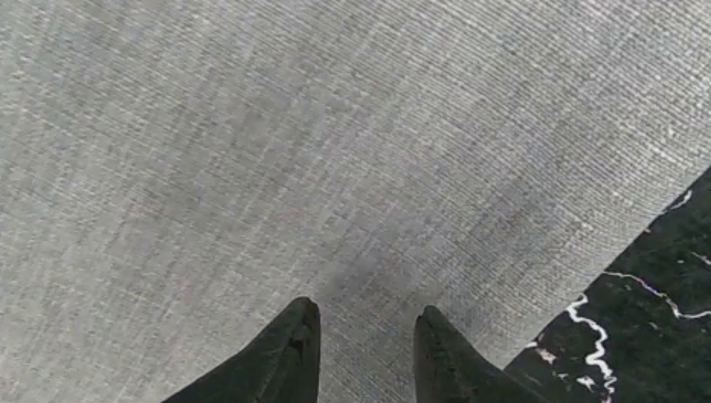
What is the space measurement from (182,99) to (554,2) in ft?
0.25

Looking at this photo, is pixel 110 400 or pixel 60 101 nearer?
pixel 60 101

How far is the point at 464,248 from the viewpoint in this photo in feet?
0.49

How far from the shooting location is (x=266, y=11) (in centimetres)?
12.7

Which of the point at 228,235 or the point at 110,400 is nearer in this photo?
the point at 228,235

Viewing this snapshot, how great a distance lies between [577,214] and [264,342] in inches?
2.94

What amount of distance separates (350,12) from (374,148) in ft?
0.09

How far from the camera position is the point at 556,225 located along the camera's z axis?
14.5 centimetres

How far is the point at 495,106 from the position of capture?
13.4 centimetres

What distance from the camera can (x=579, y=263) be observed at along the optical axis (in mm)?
150

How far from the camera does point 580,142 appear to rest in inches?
5.37

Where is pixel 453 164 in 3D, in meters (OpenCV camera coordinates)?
(0.021, -0.008, 0.140)

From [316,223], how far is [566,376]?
79 mm

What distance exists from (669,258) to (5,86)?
0.492ft

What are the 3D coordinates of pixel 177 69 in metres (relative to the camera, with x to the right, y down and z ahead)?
(-0.035, -0.026, 0.133)

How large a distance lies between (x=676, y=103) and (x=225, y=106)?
3.60 inches

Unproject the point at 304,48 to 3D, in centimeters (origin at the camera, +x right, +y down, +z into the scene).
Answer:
(-1.0, -3.0, 13.0)

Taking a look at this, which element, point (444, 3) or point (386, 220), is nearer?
point (444, 3)

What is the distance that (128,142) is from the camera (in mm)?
141

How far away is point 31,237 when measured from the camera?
0.502 ft

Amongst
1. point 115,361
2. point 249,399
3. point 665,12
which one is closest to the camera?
point 249,399

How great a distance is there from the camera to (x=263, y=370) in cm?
9.8

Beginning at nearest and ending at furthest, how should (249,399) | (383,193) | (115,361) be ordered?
(249,399), (383,193), (115,361)
